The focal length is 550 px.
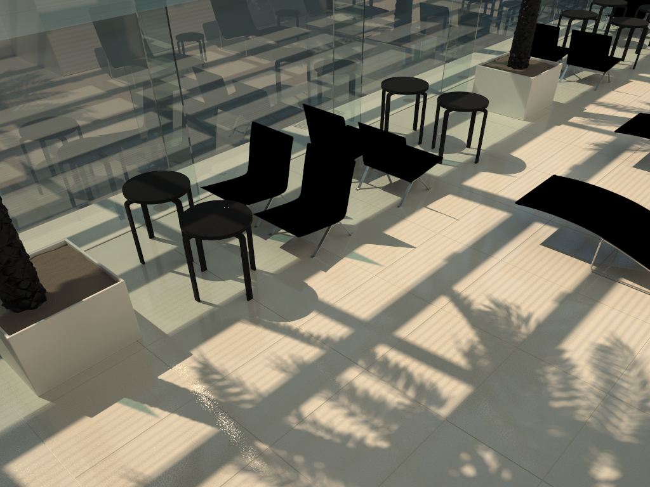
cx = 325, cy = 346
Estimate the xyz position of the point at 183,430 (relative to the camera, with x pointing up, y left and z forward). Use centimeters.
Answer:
(-66, 110, 429)

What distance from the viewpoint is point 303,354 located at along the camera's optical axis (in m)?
4.91

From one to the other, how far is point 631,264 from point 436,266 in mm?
2086

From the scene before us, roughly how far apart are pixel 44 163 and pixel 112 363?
86.7 inches

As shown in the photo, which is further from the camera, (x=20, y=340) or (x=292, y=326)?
(x=292, y=326)

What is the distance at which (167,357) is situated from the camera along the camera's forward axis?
193 inches

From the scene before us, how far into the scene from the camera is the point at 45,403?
451cm

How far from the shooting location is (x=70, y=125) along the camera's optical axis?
213 inches

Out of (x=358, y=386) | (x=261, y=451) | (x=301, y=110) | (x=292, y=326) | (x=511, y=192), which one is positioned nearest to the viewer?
(x=261, y=451)

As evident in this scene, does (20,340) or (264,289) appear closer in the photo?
(20,340)

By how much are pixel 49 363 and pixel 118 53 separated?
10.4 ft

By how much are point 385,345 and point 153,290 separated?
95.8 inches

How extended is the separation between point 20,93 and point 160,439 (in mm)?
3419

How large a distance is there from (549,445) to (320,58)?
5.89 metres

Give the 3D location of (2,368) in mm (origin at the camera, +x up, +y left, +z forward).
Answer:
(-189, 2807, 4812)

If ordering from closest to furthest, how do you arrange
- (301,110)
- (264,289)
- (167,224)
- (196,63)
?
(264,289) → (196,63) → (167,224) → (301,110)

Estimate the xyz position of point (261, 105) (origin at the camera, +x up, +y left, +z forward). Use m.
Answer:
(3.06, 0.81, 7.03)

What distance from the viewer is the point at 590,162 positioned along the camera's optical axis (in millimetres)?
7759

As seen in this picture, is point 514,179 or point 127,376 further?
point 514,179

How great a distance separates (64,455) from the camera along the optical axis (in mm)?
4126

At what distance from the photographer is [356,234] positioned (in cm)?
638

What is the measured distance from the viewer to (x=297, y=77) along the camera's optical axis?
7.25m

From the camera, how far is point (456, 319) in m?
5.26
